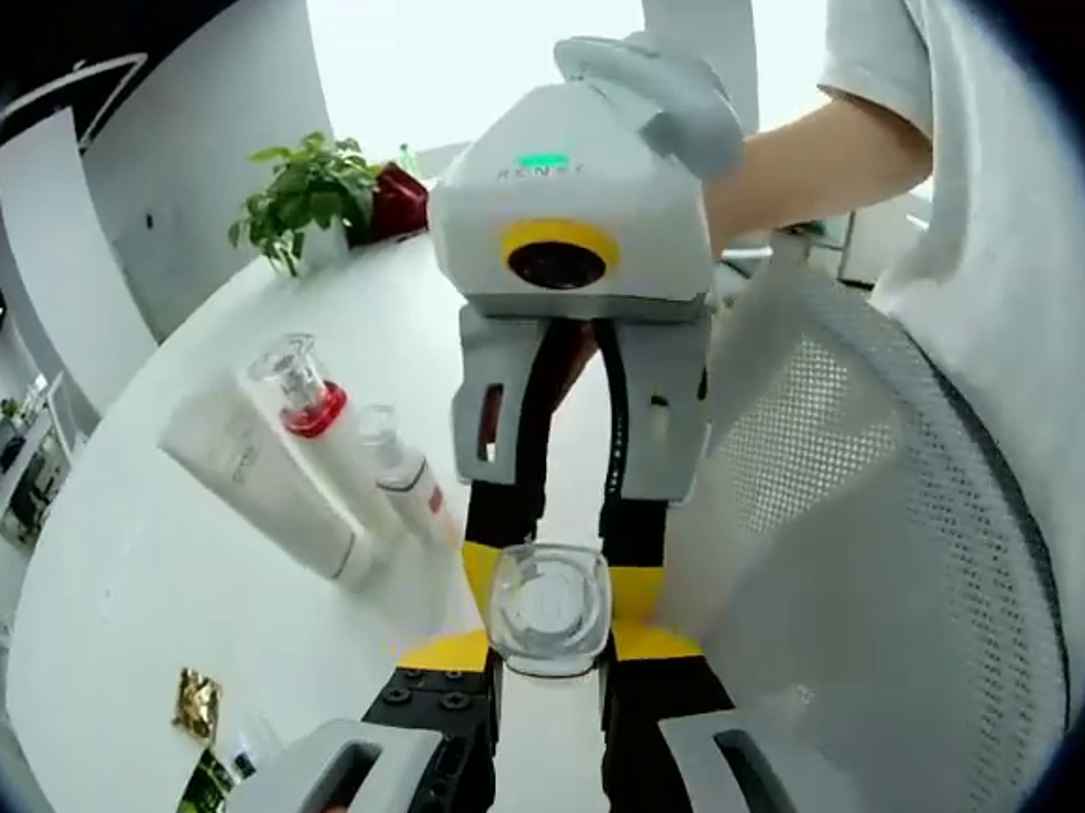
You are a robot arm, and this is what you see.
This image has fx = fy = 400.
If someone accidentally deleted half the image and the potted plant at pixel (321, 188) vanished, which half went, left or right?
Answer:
left
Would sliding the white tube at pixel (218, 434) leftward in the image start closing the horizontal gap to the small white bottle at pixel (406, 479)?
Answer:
no
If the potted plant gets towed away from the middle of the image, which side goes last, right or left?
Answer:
right
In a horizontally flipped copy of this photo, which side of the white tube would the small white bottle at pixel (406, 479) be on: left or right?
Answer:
left
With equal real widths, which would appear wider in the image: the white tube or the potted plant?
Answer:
the white tube
